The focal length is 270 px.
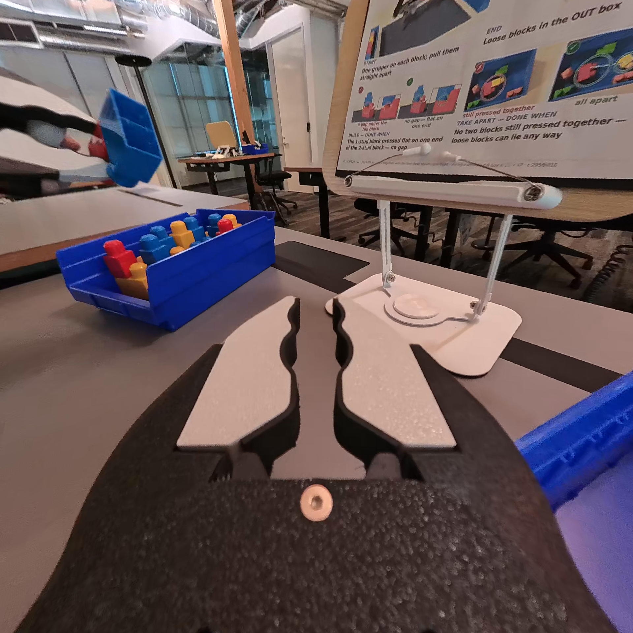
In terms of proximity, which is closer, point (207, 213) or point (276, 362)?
point (276, 362)

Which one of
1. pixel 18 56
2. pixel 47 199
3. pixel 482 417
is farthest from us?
pixel 18 56

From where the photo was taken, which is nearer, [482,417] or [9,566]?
[482,417]

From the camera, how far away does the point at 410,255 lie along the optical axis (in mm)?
2381

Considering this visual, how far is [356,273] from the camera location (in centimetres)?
50.0

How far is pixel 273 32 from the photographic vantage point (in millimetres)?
4436

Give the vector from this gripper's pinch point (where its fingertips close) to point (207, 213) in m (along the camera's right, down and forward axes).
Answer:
(-0.243, -0.220, 0.446)

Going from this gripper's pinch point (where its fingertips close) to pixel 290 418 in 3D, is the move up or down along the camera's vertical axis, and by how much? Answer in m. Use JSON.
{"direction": "down", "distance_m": 0.036}

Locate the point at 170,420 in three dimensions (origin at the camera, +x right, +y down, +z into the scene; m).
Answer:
(-0.038, 0.027, 0.069)

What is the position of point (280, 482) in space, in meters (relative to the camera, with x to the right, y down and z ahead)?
(-0.007, 0.033, 0.053)

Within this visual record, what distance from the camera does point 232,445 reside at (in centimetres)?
6.3

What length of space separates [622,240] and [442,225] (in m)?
1.485

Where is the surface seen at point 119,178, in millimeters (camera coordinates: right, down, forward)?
(-195, -137, 263)

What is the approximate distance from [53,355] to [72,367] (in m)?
0.054

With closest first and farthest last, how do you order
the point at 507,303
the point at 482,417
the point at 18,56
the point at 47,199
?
the point at 482,417 < the point at 507,303 < the point at 47,199 < the point at 18,56

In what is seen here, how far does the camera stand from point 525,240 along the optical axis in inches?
98.43

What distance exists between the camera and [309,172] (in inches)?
84.24

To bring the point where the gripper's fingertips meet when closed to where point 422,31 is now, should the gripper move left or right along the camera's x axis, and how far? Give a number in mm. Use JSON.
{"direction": "right", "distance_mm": 104}

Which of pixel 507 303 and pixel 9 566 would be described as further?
pixel 507 303

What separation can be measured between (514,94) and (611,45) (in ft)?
0.174

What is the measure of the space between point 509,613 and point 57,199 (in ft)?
6.005

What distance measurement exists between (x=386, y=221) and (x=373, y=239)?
2.160 metres

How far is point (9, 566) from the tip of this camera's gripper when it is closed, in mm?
260

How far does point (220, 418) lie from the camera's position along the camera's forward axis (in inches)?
2.72

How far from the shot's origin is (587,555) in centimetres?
15.5

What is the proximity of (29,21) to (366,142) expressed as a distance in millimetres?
6809

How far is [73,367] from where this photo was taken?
0.328 metres
